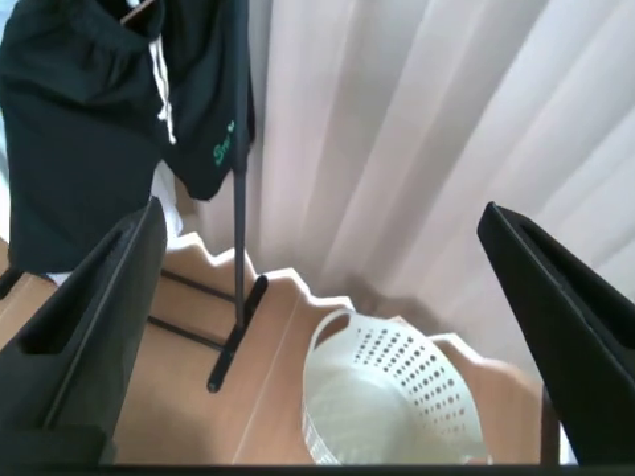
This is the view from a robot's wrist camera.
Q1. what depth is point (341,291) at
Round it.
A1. 140 cm.

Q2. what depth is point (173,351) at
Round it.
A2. 124 cm.

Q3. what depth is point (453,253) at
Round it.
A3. 106 cm.

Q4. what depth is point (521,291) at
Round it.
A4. 13 cm.

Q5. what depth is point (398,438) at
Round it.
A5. 123 cm.

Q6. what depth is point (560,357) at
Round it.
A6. 11 cm.

